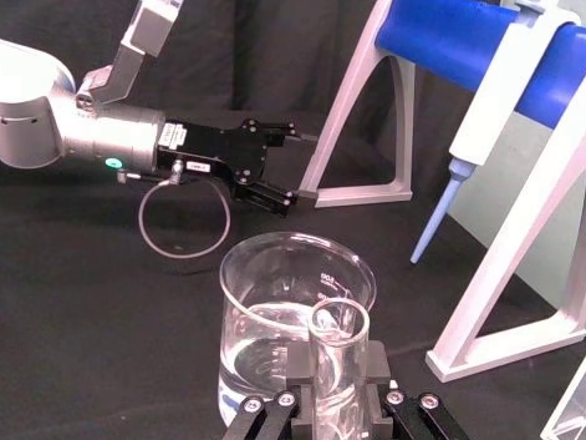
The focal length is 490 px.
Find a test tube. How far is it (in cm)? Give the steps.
Location: (334, 423)
Edge pixels: (314, 377), (365, 377)
Span in pixels = 365 - 314 = 51 px
True span: about 1.5 cm
Distance = focal length * true span / span in pixels = 490 * 1.5 / 51 = 14.4 cm
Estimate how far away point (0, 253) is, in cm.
46.3
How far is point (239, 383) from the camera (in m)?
0.29
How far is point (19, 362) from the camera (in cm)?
36.1
